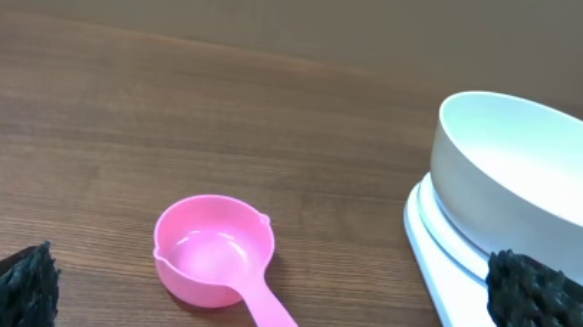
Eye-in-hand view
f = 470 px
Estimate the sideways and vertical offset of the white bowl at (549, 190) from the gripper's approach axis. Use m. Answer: Aligning the claw with the white bowl at (549, 190) in gripper coordinates takes 0.219 m right and 0.155 m down.
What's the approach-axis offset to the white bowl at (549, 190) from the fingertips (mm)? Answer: It's 244 mm.
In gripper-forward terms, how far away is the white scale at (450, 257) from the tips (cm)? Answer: 17.5 cm or so.
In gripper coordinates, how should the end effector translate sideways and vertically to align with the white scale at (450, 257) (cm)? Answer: You'd move 11.6 cm right and 16.2 cm down.
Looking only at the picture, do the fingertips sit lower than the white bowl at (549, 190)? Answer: Yes.
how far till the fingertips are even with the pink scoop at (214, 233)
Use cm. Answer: Close to 17.6 cm.
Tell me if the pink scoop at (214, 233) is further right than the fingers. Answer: No
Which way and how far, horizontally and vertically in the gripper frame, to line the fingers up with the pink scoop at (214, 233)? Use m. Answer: The gripper should go 0.046 m left and 0.141 m down.
